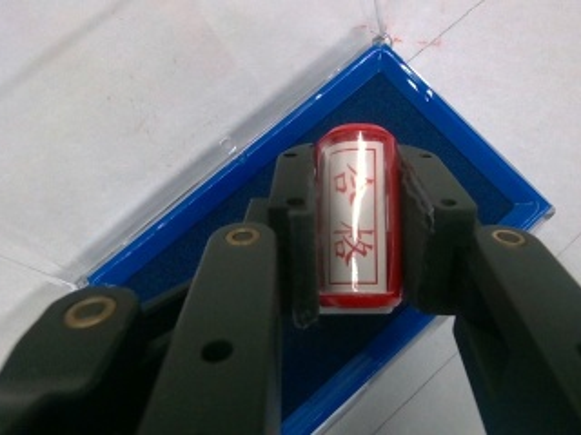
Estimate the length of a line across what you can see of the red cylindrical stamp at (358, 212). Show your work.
True size ≈ 4.9 cm
Edges: (356, 124), (361, 308)
Apparent size = √((361 - 356)² + (308 - 124)²) = 184 px
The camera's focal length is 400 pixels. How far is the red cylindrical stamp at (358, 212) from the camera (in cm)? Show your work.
Distance = focal length × true size / apparent size = 400 × 4.9 / 184 = 10.7 cm
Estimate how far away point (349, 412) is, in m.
0.133
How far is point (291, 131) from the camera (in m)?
0.136
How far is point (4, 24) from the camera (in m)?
0.163
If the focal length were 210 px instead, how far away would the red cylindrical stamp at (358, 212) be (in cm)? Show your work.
Distance = focal length × true size / apparent size = 210 × 4.9 / 184 = 5.6 cm
